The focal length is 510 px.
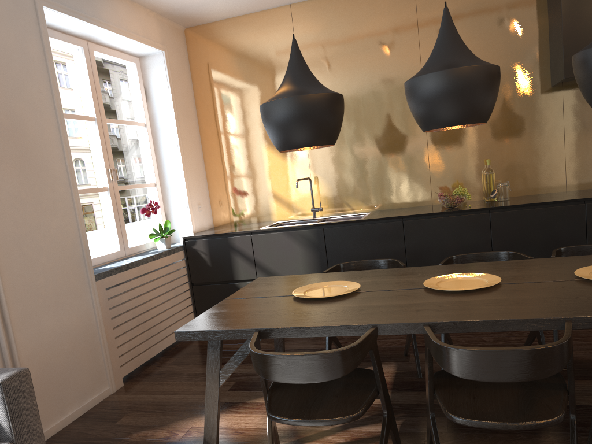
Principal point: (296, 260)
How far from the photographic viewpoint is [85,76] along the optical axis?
1384 centimetres

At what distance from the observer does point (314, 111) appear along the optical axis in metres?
2.31

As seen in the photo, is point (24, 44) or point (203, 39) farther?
point (203, 39)

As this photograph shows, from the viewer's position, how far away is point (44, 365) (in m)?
2.92

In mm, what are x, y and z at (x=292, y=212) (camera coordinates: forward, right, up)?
(4892, -30, 459)

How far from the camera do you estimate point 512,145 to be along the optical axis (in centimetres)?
426

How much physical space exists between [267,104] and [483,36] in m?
2.68

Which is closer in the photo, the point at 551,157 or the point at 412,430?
the point at 412,430

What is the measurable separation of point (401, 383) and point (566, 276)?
44.8 inches

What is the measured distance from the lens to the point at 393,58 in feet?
14.4

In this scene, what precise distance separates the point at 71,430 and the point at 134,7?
10.5 feet

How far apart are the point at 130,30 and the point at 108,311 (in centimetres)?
220

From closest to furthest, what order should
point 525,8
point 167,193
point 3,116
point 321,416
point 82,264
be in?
1. point 321,416
2. point 3,116
3. point 82,264
4. point 525,8
5. point 167,193

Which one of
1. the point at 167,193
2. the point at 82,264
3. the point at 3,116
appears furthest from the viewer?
the point at 167,193

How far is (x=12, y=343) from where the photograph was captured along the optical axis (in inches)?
106

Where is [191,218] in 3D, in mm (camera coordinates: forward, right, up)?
(4685, -956, 387)

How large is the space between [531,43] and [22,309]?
13.5ft

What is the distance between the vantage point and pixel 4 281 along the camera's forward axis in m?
2.70

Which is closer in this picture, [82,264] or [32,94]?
[32,94]

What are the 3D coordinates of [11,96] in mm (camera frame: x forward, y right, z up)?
(2839, -1578, 909)

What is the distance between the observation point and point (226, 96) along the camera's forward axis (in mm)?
4859

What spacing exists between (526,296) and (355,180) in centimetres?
274

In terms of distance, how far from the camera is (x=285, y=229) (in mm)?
4226
